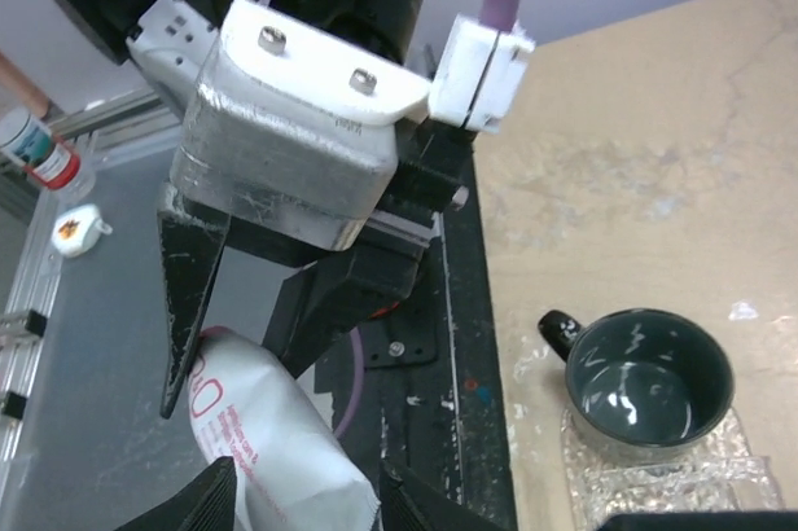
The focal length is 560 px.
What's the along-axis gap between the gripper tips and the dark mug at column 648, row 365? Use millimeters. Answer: Approximately 196mm.
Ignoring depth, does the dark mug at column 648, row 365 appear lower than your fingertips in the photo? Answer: No.
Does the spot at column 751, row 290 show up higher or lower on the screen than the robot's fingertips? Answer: The spot at column 751, row 290 is higher in the photo.
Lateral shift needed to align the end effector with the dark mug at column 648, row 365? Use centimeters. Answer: 25cm to the right, approximately.
